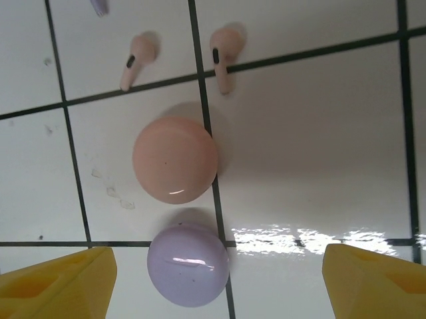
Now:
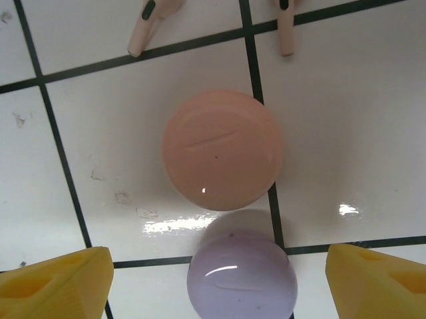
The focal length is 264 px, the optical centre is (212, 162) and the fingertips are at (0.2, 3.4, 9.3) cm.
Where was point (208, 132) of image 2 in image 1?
[162, 147]
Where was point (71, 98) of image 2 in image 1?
[83, 117]
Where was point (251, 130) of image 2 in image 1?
[191, 146]
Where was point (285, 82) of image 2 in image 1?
[225, 113]
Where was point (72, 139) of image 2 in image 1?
[81, 146]
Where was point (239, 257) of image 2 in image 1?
[184, 241]
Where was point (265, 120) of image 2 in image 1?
[202, 140]
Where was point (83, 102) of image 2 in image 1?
[90, 120]
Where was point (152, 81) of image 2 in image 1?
[135, 108]
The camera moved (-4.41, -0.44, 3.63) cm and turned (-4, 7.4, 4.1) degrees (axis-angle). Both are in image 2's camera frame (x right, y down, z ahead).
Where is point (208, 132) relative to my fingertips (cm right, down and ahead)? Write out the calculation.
Match in image 1: (162, 147)
Lens distortion: small
Without the rotation = (162, 147) rotated by (4, -7.4, -4.1) degrees = (124, 133)
Disparity in x = 124 - 208 = -84 px
Pixels from centre = 124 - 212 = -88 px
Depth = (focal length * move right - pixels from centre * move ahead) / disparity = (264 * (-4.41) - (-88) * 3.63) / (-84) = (-1164.24 - (-319.44)) / (-84) = -844.8 / (-84) = 10.1 cm
Right of the camera = (x - centre x) * depth / focal length = (208 - 212) * 10.1 / 264 = -0.2 cm
Down from the camera = (y - centre y) * depth / focal length = (132 - 162) * 10.1 / 264 = -1.1 cm
From the fingertips = (right, down, depth) - fingertips = (-0.2, -1.1, 10.1) - (0.2, 3.4, 9.3) = (-0.4, -4.5, 0.8) cm
Between the fingers? no
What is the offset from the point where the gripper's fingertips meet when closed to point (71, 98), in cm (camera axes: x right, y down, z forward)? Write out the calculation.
Match in image 1: (83, 117)
Lens distortion: small
Without the rotation = (83, 117) rotated by (4, -7.4, -4.1) degrees = (31, 105)
Disparity in x = 31 - 71 = -40 px
Pixels from centre = 31 - 212 = -181 px
Depth = (focal length * move right - pixels from centre * move ahead) / disparity = (264 * (-4.41) - (-181) * 3.63) / (-40) = (-1164.24 - (-657.03)) / (-40) = -507.21 / (-40) = 12.7 cm
Right of the camera = (x - centre x) * depth / focal length = (71 - 212) * 12.7 / 264 = -6.8 cm
Down from the camera = (y - centre y) * depth / focal length = (98 - 162) * 12.7 / 264 = -3.1 cm
From the fingertips = (right, down, depth) - fingertips = (-6.8, -3.1, 12.7) - (0.2, 3.4, 9.3) = (-7.0, -6.5, 3.4) cm
Between the fingers? no
